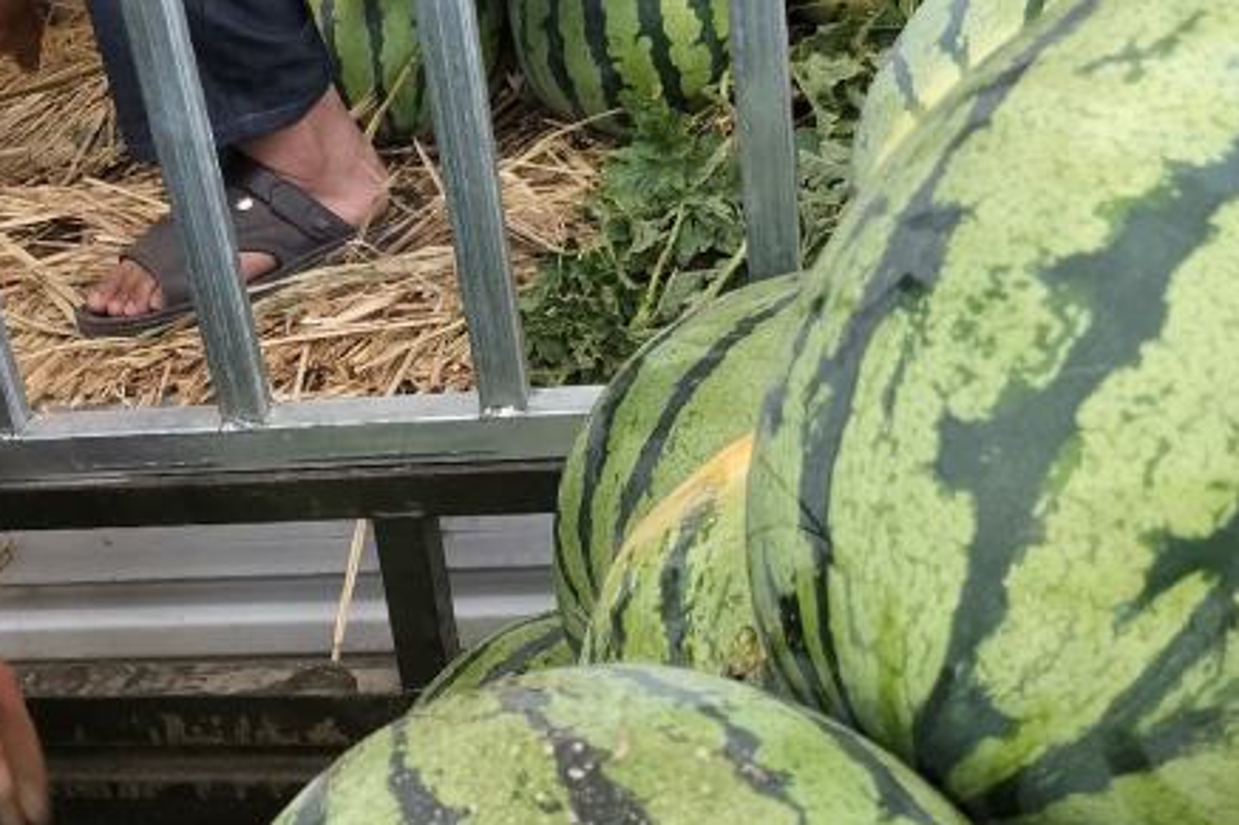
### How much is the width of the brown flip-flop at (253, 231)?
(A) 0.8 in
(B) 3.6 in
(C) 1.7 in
B

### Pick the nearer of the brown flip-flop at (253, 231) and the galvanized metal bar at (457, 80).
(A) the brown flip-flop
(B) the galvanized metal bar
B

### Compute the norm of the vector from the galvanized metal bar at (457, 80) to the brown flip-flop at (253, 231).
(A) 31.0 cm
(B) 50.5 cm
B

